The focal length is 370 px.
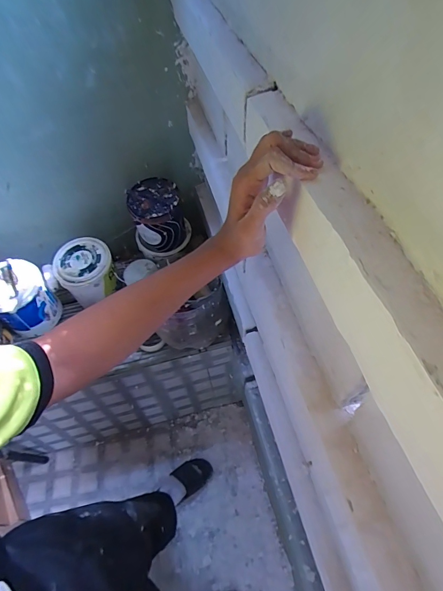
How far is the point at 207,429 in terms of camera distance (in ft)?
5.065

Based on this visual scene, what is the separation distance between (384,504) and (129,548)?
1.436ft

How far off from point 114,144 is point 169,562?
1.423 m

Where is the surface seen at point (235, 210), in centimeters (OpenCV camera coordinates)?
(1.5, -8.8, 38.1)

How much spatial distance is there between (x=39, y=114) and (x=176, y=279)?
90.3 cm

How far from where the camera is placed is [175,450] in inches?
58.57

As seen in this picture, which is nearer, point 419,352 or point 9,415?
point 419,352

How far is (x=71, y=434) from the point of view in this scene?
1.393 m

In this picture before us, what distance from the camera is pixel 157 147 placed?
112.0 cm

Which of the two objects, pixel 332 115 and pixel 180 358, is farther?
pixel 180 358

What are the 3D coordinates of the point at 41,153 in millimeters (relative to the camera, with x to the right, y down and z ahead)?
(-540, -427, 1100)

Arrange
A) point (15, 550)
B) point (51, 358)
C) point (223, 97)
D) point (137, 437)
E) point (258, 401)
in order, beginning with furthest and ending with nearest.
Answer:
1. point (137, 437)
2. point (258, 401)
3. point (223, 97)
4. point (15, 550)
5. point (51, 358)

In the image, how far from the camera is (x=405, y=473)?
0.416 meters

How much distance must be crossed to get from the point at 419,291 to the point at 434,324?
28mm

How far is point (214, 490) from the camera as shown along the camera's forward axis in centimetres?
140.5

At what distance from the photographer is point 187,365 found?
48.11 inches

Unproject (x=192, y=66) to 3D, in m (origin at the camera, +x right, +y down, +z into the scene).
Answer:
(-0.074, -0.574, 0.915)

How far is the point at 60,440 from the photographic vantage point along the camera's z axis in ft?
4.643

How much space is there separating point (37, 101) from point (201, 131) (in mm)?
459

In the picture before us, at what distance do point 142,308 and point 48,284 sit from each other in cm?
97.6

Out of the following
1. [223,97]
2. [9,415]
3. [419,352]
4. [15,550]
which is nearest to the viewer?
[419,352]

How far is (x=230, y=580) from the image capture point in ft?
4.067

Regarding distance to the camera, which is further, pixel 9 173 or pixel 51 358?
pixel 9 173
